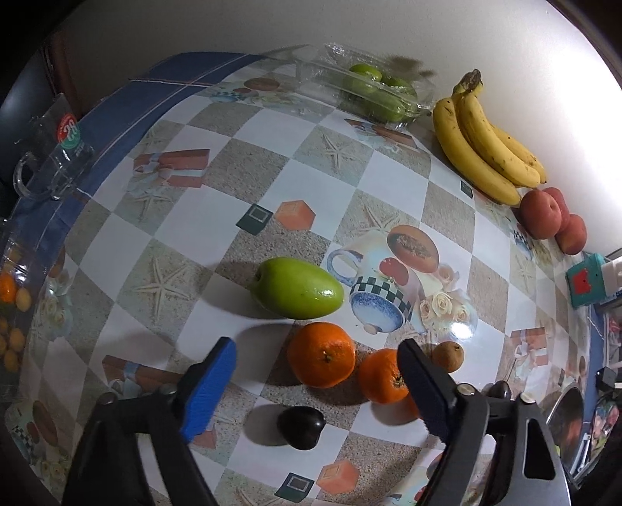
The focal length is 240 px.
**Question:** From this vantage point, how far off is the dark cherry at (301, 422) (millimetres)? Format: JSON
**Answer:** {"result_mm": 119}

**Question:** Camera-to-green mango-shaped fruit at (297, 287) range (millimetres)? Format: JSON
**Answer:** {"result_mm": 132}

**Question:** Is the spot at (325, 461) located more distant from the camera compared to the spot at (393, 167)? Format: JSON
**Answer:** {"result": false}

